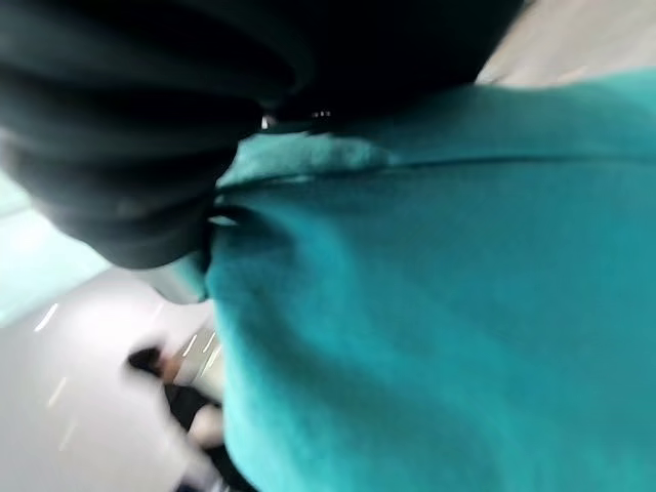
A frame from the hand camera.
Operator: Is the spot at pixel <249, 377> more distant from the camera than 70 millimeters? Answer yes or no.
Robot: yes
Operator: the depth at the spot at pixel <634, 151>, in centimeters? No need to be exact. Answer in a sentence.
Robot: Measured from the camera, the spot at pixel <634, 151> is 12 centimeters away.
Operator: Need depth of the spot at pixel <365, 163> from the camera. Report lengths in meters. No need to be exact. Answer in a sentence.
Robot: The spot at pixel <365, 163> sits 0.10 meters from the camera.
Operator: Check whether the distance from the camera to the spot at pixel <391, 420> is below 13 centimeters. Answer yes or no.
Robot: yes
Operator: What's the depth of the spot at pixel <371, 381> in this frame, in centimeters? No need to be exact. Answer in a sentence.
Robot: The distance between the lens and the spot at pixel <371, 381> is 8 centimeters.
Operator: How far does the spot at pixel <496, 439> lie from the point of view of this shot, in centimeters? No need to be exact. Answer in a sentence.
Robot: Along the camera's viewing axis, the spot at pixel <496, 439> is 7 centimeters out.
